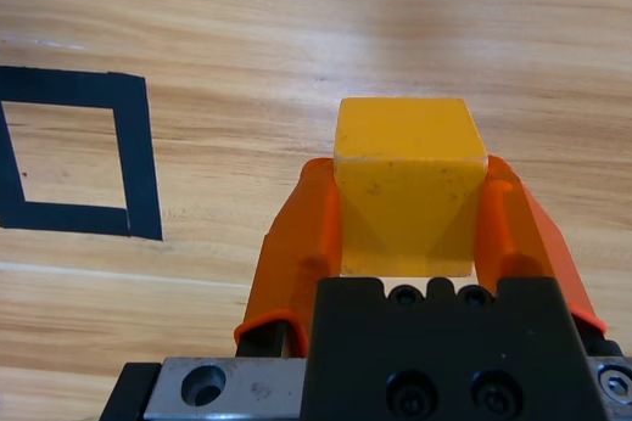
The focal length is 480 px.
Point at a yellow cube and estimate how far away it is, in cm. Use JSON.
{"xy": [408, 155], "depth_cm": 12.4}
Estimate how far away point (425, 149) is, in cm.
12.7
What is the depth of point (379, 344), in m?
0.070
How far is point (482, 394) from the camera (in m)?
0.067
